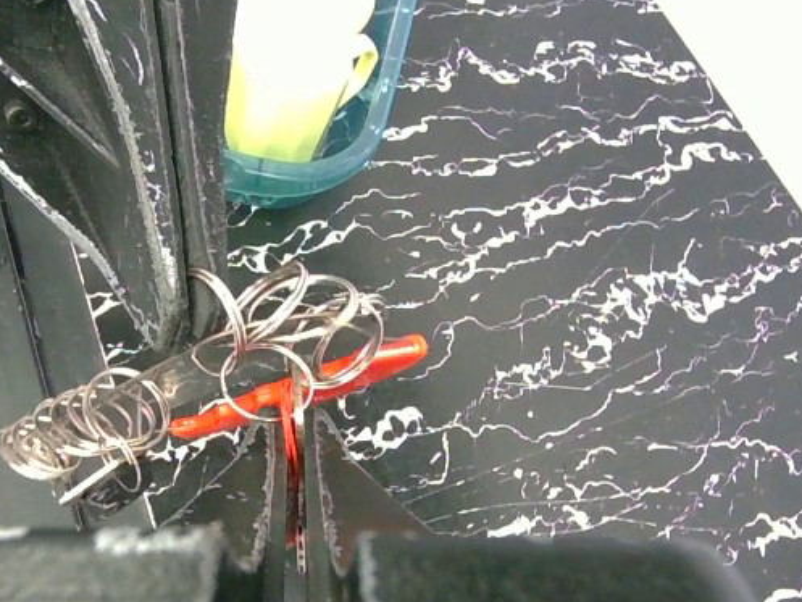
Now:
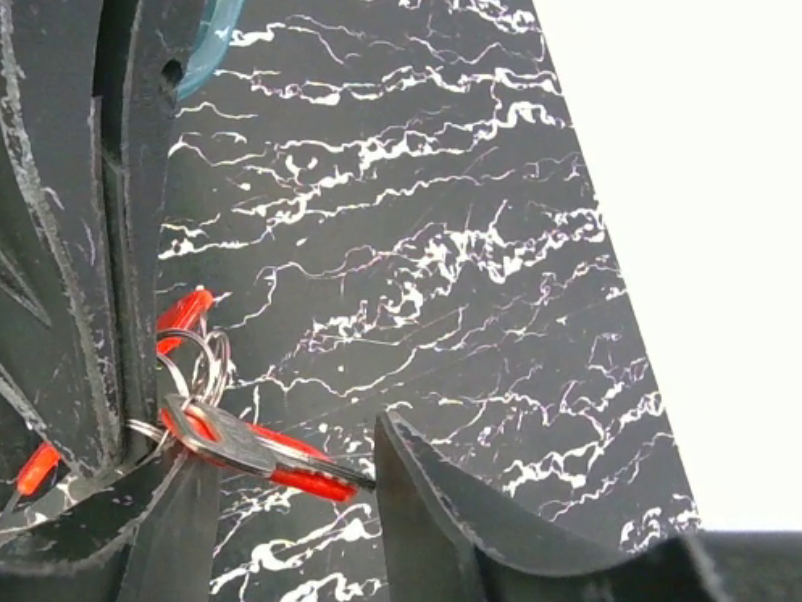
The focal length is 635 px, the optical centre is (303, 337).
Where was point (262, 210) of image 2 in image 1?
[433, 273]
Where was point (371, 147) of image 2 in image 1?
[535, 206]
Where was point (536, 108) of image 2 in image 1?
[714, 147]
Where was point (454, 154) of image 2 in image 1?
[625, 202]
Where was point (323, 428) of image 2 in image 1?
[518, 474]
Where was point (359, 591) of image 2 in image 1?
out of view
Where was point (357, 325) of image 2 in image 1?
[542, 371]
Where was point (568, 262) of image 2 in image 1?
[787, 294]
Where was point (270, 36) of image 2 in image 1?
[424, 127]
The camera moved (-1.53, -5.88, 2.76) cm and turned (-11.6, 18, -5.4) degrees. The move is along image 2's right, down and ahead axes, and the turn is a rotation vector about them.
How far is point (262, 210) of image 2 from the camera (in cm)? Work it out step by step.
In image 1: (433, 273)
Lens distortion: small
Without the rotation = (433, 273) rotated by (11.6, -18, 5.4) degrees = (244, 143)
Parallax in y = 143 - 210 = -67 px
Pixels from centre = 143 - 337 = -194 px
Depth = (focal length · move down - pixels from centre · move ahead) / parallax = (635 · (-5.88) - (-194) · 2.76) / (-67) = (-3733.8 - (-535.44)) / (-67) = -3198.36 / (-67) = 47.7 cm
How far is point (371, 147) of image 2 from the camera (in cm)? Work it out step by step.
In image 1: (535, 206)
Lens distortion: small
Without the rotation = (535, 206) rotated by (11.6, -18, 5.4) degrees = (350, 91)
Parallax in y = 91 - 147 = -56 px
Pixels from centre = 91 - 337 = -246 px
Depth = (focal length · move down - pixels from centre · move ahead) / parallax = (635 · (-5.88) - (-246) · 2.76) / (-56) = (-3733.8 - (-678.96)) / (-56) = -3054.84 / (-56) = 54.6 cm
